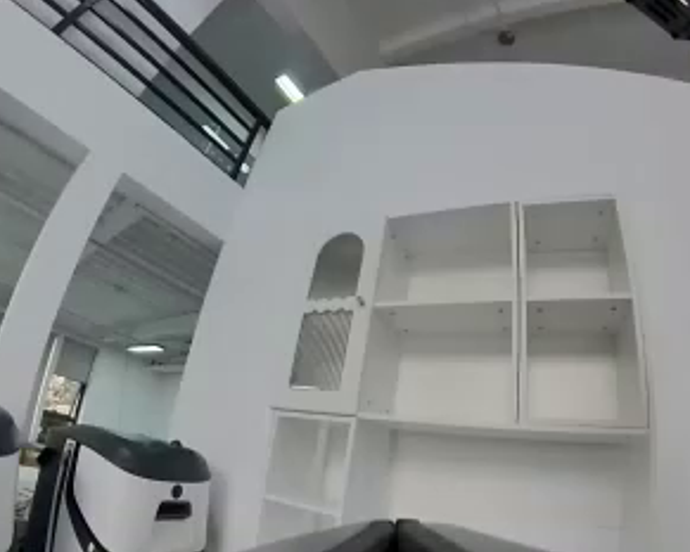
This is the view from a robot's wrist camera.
[INFO] the surface at <539, 238> distance from lens: 1.03 m
[INFO] measured distance the surface at <176, 493> to the surface at <278, 280>: 1.07 m
[INFO] camera range to the surface at <333, 74>: 3.81 m
[INFO] the surface at <62, 294> z-depth: 1.50 m
[INFO] camera distance difference the surface at <278, 280> vs the surface at <219, 536>: 0.58 m
[INFO] viewer distance to the surface at <416, 228>: 1.16 m
[INFO] the surface at <176, 493> range from camera: 1.09 m
[INFO] est. distance the surface at <219, 536> to the surface at <333, 74>: 4.19 m
